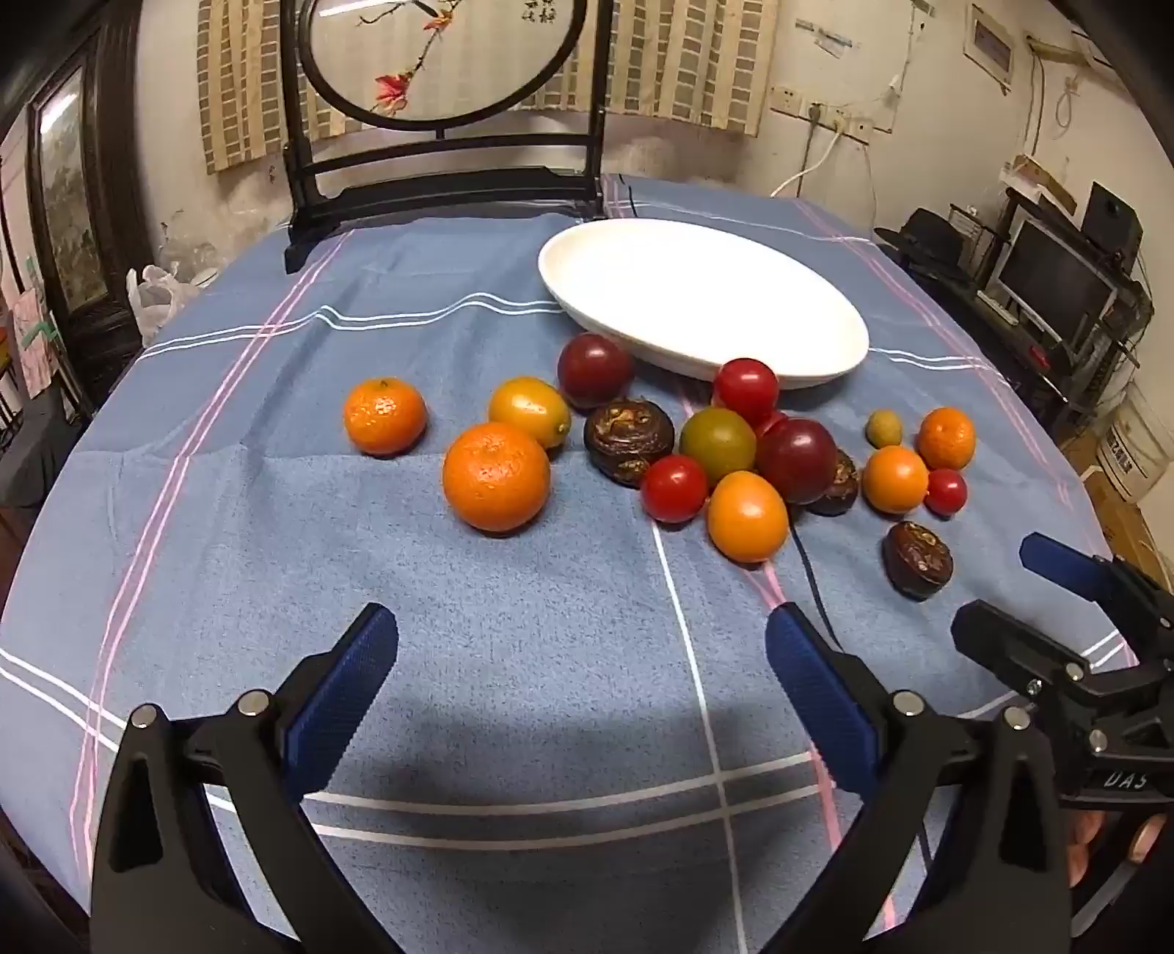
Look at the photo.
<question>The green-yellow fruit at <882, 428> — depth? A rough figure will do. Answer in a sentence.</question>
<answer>The estimated depth of the green-yellow fruit at <882, 428> from the camera is 24 centimeters.</answer>
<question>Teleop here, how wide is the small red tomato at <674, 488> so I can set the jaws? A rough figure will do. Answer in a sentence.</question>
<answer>The true width of the small red tomato at <674, 488> is 3 centimeters.</answer>
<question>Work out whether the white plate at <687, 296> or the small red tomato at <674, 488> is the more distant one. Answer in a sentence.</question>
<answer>Of the white plate at <687, 296> and the small red tomato at <674, 488>, the more distant from the viewpoint is the white plate.</answer>
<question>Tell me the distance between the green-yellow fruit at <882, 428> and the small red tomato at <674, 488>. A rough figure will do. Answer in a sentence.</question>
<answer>Between the green-yellow fruit at <882, 428> and the small red tomato at <674, 488>, the distance is 16 centimeters.</answer>
